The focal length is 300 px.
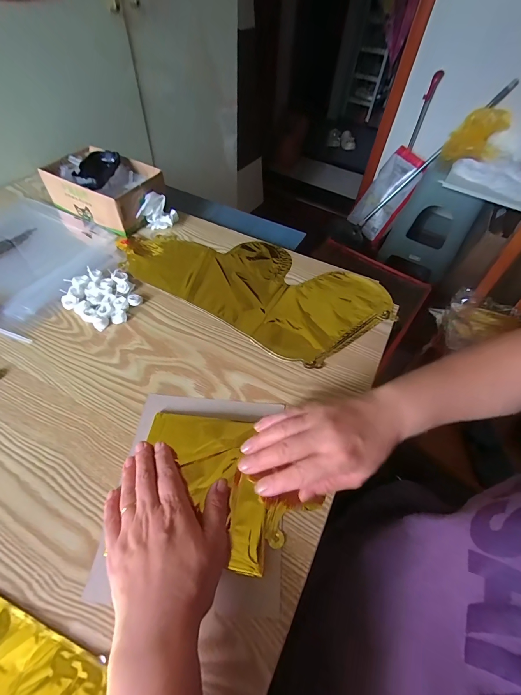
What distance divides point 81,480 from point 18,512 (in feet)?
0.184

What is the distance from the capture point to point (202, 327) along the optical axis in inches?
17.14

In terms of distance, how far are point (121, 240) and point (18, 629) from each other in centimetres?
50.8

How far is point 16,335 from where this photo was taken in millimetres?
410

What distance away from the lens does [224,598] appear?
0.834 feet

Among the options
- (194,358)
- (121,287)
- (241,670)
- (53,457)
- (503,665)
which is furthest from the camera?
(121,287)

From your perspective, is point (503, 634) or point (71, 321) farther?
point (71, 321)

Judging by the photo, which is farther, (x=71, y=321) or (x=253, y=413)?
(x=71, y=321)

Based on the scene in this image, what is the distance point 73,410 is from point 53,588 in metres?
0.168

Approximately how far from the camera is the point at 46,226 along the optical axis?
0.561 m

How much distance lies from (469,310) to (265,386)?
2.434 ft

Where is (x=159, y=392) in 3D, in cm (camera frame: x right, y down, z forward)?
(-12.4, 5.4, 37.1)

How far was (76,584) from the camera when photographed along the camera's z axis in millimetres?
259

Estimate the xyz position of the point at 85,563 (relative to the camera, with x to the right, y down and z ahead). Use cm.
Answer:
(-15.4, 19.0, 26.7)

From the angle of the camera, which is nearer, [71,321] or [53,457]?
[53,457]

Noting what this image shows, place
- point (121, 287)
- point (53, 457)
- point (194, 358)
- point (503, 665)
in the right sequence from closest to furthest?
point (503, 665), point (53, 457), point (194, 358), point (121, 287)

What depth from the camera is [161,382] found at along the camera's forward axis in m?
0.379

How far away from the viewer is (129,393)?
36.7cm

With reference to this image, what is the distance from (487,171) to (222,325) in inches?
71.33

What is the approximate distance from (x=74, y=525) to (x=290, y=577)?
0.668ft

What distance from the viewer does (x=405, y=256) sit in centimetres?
175.4

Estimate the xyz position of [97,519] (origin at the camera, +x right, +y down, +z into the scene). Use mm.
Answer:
(-154, 162, 288)

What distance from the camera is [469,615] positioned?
0.582 ft
